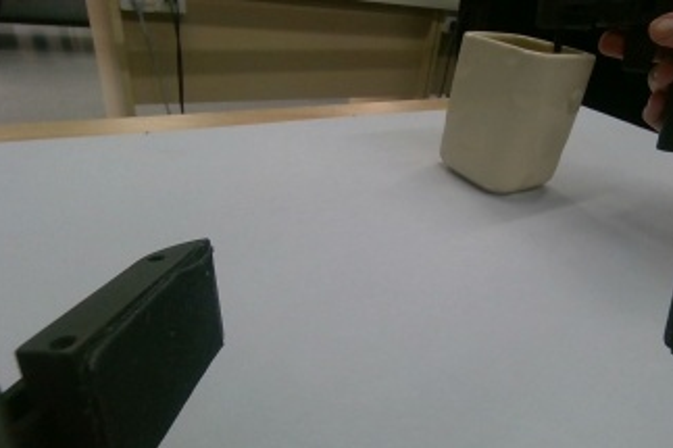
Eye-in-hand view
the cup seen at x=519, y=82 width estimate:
0.10 m
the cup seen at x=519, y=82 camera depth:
0.31 m
